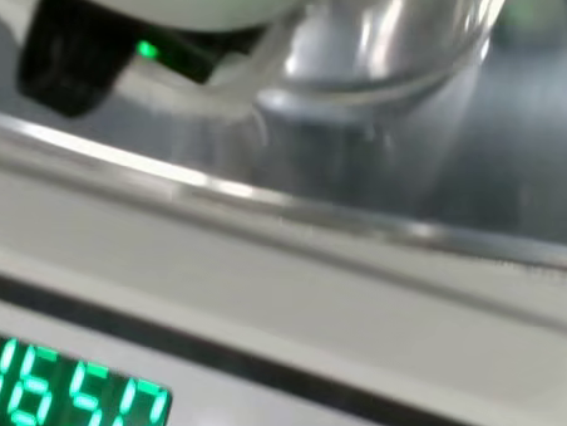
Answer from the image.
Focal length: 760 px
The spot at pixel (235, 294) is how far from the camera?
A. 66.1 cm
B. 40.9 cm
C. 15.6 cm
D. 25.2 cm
C
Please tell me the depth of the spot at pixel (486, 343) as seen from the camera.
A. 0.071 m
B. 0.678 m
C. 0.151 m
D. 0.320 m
C
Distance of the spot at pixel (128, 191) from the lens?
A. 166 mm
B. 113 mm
A
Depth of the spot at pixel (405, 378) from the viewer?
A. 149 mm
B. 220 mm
A
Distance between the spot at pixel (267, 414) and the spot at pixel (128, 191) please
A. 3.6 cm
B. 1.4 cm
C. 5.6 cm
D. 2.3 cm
C
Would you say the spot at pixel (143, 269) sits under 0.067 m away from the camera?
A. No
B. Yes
A
